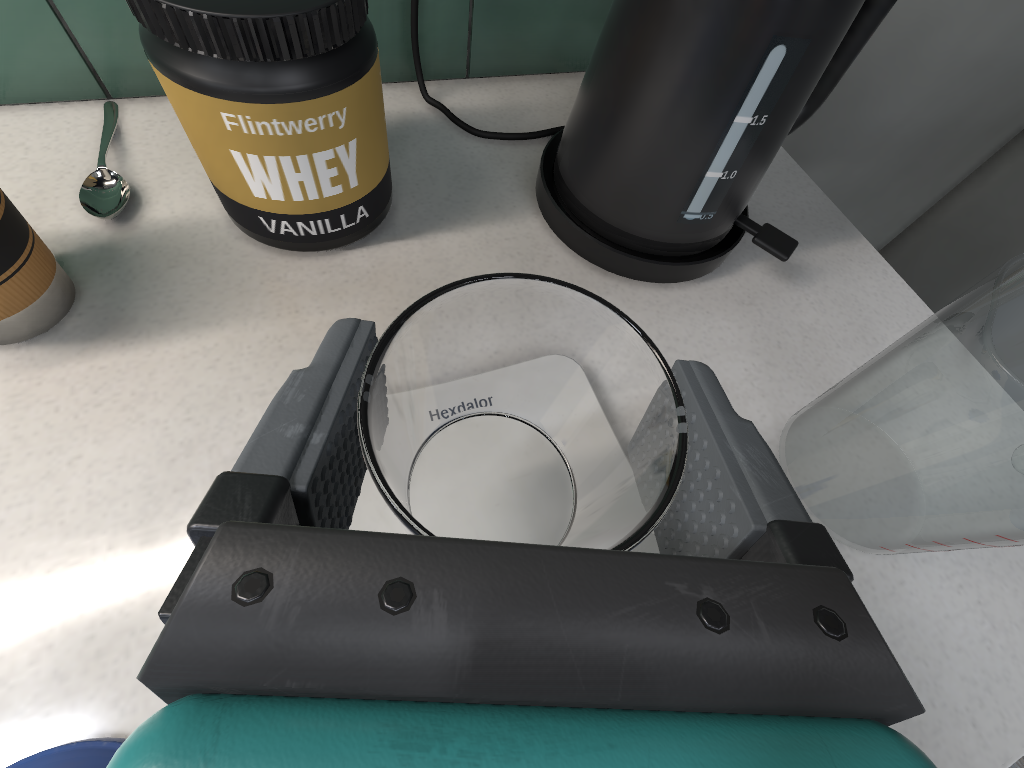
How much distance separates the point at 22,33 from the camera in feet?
1.026

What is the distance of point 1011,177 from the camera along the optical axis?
3.252ft

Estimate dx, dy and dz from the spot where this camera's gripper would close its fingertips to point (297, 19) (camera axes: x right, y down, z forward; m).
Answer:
(-0.101, -0.171, 0.077)

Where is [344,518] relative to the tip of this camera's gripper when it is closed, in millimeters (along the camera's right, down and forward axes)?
(-40, 28, -29)

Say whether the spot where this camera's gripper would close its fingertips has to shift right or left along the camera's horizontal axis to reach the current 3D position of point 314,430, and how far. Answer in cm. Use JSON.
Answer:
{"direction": "left", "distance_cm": 3.9}

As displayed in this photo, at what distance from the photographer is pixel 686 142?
0.273m

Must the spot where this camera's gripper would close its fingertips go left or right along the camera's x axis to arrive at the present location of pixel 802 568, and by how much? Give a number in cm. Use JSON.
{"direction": "right", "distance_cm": 4.3}

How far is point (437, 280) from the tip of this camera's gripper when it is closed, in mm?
217

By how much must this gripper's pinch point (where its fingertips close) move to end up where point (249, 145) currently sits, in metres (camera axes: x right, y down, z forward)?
(-0.145, -0.132, 0.114)

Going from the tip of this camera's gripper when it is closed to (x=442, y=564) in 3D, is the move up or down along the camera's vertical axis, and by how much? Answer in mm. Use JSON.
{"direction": "down", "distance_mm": 23}

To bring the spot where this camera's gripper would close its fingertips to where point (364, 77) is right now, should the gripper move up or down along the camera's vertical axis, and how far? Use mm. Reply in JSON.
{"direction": "up", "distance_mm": 173}

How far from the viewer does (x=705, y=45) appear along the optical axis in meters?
0.236

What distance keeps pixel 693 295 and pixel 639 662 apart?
34.2cm

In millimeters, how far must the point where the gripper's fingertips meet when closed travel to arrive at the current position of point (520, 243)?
251

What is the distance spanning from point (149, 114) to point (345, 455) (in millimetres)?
434

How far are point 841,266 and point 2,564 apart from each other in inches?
23.36

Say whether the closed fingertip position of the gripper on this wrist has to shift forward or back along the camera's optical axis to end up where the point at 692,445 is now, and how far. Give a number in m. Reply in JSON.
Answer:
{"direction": "back", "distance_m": 0.022}

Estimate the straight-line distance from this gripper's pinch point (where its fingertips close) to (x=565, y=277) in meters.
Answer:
0.234

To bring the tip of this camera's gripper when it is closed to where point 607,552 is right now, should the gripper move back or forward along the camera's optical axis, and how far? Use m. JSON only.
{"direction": "back", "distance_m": 0.064}

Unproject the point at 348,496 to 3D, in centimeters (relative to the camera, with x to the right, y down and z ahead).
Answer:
(-3.8, 2.6, 10.4)
